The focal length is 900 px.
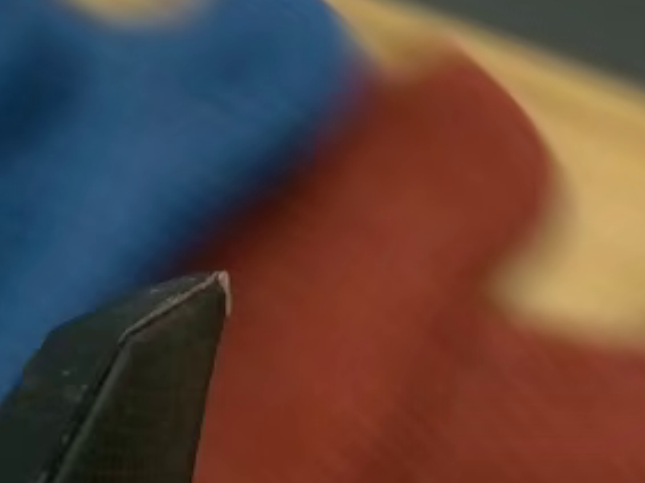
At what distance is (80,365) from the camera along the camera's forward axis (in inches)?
3.07

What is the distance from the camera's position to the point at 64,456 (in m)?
0.07

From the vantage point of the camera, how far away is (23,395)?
7.6cm

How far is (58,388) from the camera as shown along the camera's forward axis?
0.248 feet

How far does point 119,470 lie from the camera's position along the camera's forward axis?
0.08 meters

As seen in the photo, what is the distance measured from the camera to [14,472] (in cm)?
6.8

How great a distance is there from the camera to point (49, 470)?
0.07 metres

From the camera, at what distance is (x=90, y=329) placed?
84 mm
